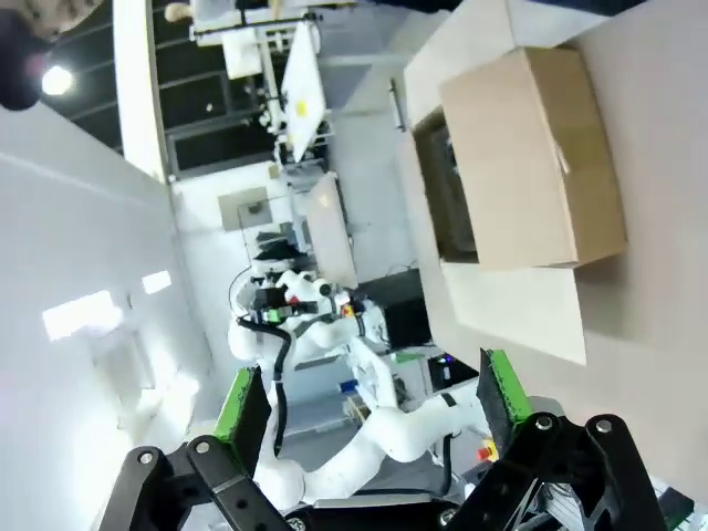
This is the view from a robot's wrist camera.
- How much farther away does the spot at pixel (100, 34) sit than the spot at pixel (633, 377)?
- 11.5 ft
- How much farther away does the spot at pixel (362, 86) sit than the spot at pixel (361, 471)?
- 8.2 ft
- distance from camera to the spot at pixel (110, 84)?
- 13.6 ft
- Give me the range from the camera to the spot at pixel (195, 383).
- 15.0 ft
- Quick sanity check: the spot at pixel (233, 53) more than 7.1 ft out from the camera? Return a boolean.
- true
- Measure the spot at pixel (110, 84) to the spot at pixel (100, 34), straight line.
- 2.7 ft
